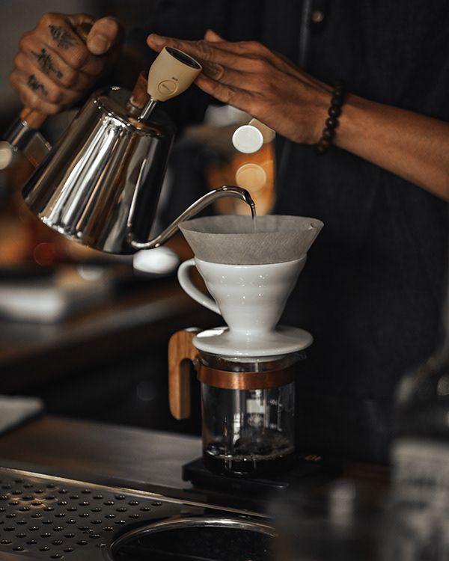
Which is nearer to the camera, would you say: the beaded bracelet near [331, 117] or the white paper filter?
Answer:
The white paper filter.
Which is nearer to the camera, would you say: the gooseneck spout or the spot at [383, 78]?
Answer:
The gooseneck spout.
Which is nearer to the camera, would you say: the glass carafe or the spot at [244, 20]?
Answer:
The glass carafe.
